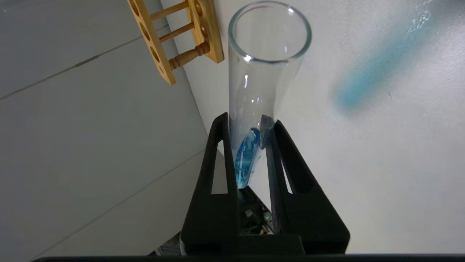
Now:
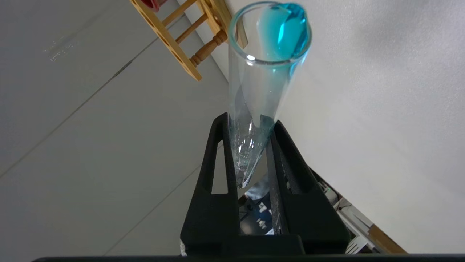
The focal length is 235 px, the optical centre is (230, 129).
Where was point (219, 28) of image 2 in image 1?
[203, 39]
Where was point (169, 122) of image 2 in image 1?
[125, 130]
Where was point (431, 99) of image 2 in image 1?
[404, 128]
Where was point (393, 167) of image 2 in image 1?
[352, 202]
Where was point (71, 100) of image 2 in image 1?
[11, 80]
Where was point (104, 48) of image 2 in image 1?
[71, 34]
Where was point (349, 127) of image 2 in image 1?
[316, 157]
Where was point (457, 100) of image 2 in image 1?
[429, 130]
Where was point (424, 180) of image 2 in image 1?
[381, 216]
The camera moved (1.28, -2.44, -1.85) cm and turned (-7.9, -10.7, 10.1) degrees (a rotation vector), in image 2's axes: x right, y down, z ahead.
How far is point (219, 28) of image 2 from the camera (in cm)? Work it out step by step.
Match in image 1: (203, 39)
Lens distortion: small
Corrected for the turn = (203, 39) rotated by (7.9, 10.7, -10.1) degrees = (227, 4)
Disparity in y = 4 - 28 = -24 px
Pixels from centre = 4 - 129 = -125 px
Depth = (focal length * move down - pixels from centre * move ahead) / disparity = (235 * (-2.44) - (-125) * (-1.85)) / (-24) = (-573.4 - 231.25) / (-24) = -804.65 / (-24) = 33.5 cm
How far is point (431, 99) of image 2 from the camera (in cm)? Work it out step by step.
Match in image 1: (404, 128)
Lens distortion: small
Corrected for the turn = (404, 128) rotated by (7.9, 10.7, -10.1) degrees = (482, 51)
Disparity in x = 482 - 431 = 51 px
Pixels from centre = 482 - 230 = 252 px
Depth = (focal length * move right - pixels from centre * move ahead) / disparity = (235 * 1.28 - 252 * (-1.85)) / 51 = (300.8 - (-466.2)) / 51 = 767 / 51 = 15.0 cm
